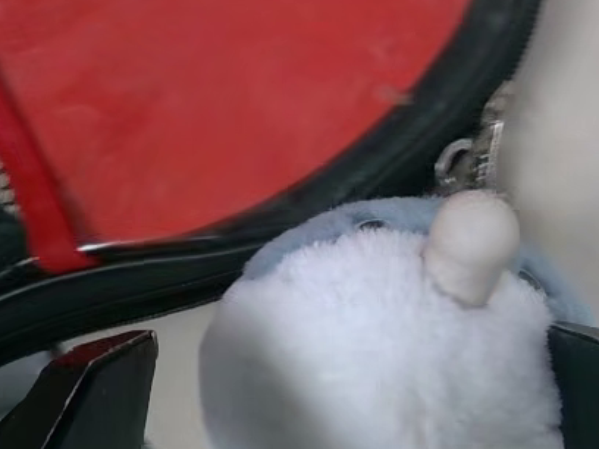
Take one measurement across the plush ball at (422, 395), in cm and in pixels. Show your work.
True size ≈ 6.0 cm
Opposite edges: (202, 414), (555, 384)
Size in pixels = √((555 - 202)² + (414 - 384)²) = 354 px
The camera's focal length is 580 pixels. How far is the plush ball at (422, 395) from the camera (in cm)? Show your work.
Distance = focal length × true size / size in pixels = 580 × 6.0 / 354 = 9.8 cm
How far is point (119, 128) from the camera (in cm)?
15.1
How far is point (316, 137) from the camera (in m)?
0.14
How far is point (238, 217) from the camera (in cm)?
14.4
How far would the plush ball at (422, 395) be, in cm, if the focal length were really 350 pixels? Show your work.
Distance = focal length × true size / size in pixels = 350 × 6.0 / 354 = 5.9 cm
